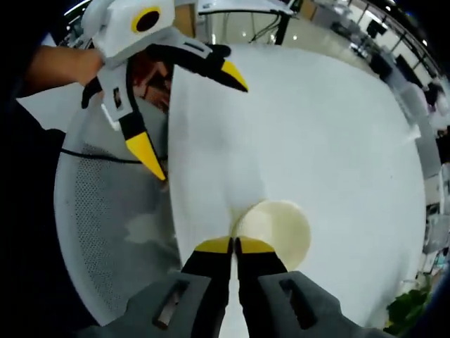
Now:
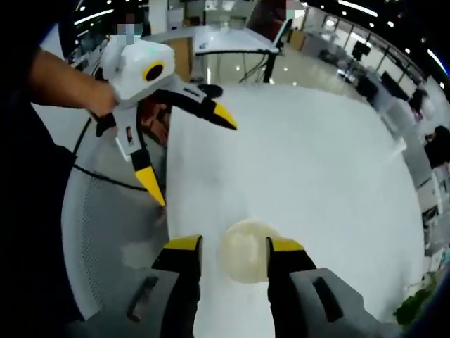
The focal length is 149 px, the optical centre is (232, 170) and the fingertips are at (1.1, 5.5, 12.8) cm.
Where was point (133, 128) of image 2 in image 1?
[122, 89]
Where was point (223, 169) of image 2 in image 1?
[234, 136]
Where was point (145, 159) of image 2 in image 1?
[137, 124]
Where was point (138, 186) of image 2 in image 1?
[132, 160]
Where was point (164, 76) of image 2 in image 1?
[160, 27]
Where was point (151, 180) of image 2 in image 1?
[146, 149]
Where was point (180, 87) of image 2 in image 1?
[180, 41]
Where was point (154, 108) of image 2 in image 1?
[151, 71]
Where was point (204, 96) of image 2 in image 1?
[209, 52]
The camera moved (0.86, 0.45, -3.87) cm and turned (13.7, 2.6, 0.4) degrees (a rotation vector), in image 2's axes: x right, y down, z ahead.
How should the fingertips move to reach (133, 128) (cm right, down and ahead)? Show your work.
Match in image 1: (122, 89)
Lens distortion: too large to triangulate
Depth by eye ≈ 14.0 cm
Right of the camera ≈ -11.5 cm
Down from the camera ≈ -4.9 cm
Offset = (right, down, depth) - fingertips = (-11.5, -4.9, 14.0) - (1.1, 5.5, 12.8) = (-12.6, -10.4, 1.2) cm
Between the fingers? no
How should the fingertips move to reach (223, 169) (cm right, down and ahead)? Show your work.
Match in image 1: (234, 136)
Lens distortion: small
Without the rotation = (234, 136) rotated by (-13.7, -2.6, -0.4) degrees = (227, 172)
Shift in x = 227 - 223 = 4 px, too small to triangulate
Depth by eye ≈ 30.9 cm
Right of the camera = (x - centre x) × depth / focal length = (223 - 232) × 30.9 / 149 = -1.9 cm
Down from the camera = (y - centre y) × depth / focal length = (169 - 170) × 30.9 / 149 = -0.2 cm
Offset = (right, down, depth) - fingertips = (-1.9, -0.2, 30.9) - (1.1, 5.5, 12.8) = (-3.0, -5.7, 18.1) cm
Between the fingers? no
